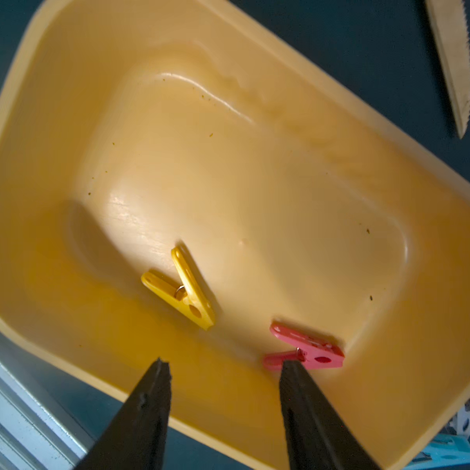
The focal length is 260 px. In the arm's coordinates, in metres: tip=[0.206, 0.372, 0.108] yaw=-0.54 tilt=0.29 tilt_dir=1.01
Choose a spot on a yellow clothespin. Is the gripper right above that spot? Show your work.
Yellow clothespin: at (185, 289)
Spot straight below the gripper: (221, 283)
Offset right in the picture ≈ -0.025 m
Offset up in the picture ≈ -0.001 m
Picture right, in the arm's axes = (cos(yaw), sin(yaw)) = (cos(-0.54), sin(-0.54)) = (0.858, -0.514)
Picture up, in the arm's axes = (-sin(yaw), cos(yaw)) = (0.514, 0.858)
Move = offset right · picture right + offset up · picture up = -0.025 · (0.858, -0.514) + (-0.001) · (0.514, 0.858) = (-0.022, 0.012) m
Target = tip + move = (0.206, 0.372) + (-0.022, 0.012) = (0.184, 0.384) m
Length of the move = √((-0.022)² + 0.012²) = 0.025 m
Lined up (within 0.02 m)? 0.025 ≥ 0.02, so no
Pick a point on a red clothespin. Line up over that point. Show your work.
Red clothespin: at (307, 351)
Spot straight below the gripper: (221, 283)
Offset right in the picture ≈ 0.061 m
Offset up in the picture ≈ -0.046 m
Picture right, in the arm's axes = (cos(yaw), sin(yaw)) = (cos(-0.54), sin(-0.54)) = (0.858, -0.514)
Picture up, in the arm's axes = (-sin(yaw), cos(yaw)) = (0.514, 0.858)
Move = offset right · picture right + offset up · picture up = 0.061 · (0.858, -0.514) + (-0.046) · (0.514, 0.858) = (0.029, -0.071) m
Target = tip + move = (0.206, 0.372) + (0.029, -0.071) = (0.235, 0.301) m
Length of the move = √(0.029² + (-0.071)²) = 0.077 m
Lined up already (within 0.02 m)? 0.077 ≥ 0.02, so no
